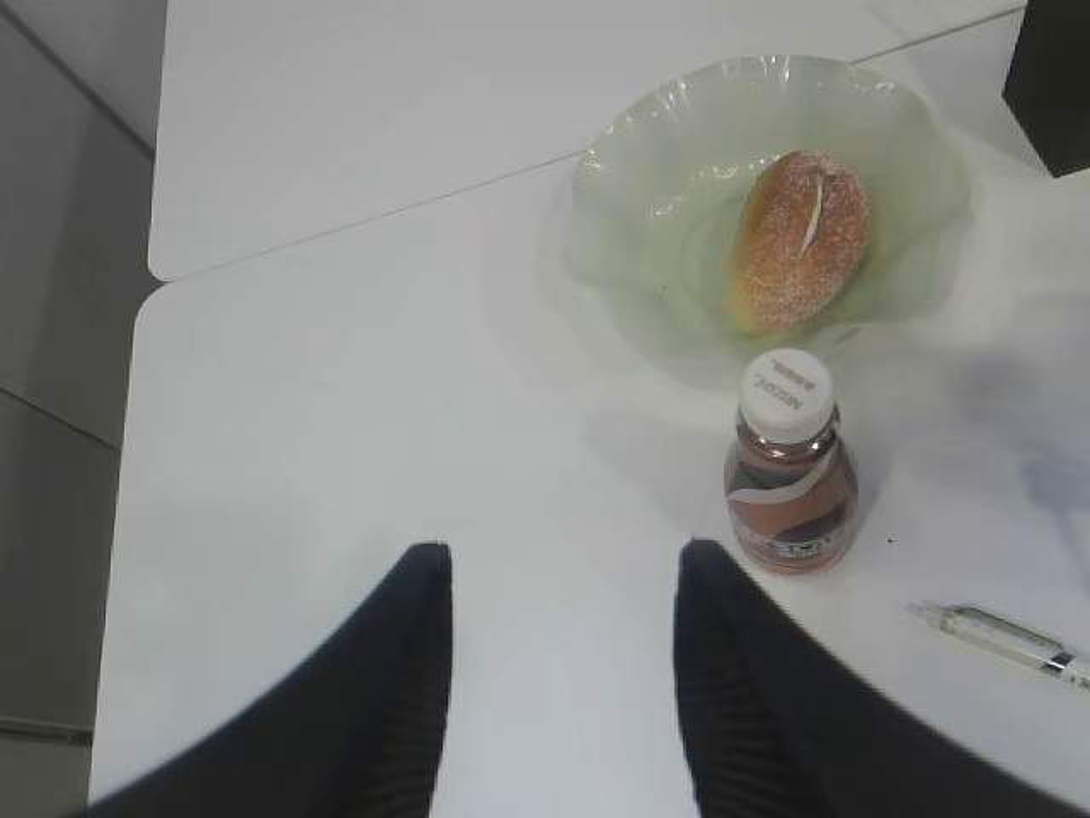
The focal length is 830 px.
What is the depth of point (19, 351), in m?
1.078
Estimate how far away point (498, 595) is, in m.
0.460
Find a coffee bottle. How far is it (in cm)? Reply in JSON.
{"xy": [787, 464], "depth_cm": 31.3}
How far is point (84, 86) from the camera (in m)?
1.179
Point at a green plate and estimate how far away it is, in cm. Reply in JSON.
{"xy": [629, 222], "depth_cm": 52.3}
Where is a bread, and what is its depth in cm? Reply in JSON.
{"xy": [797, 239], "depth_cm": 44.0}
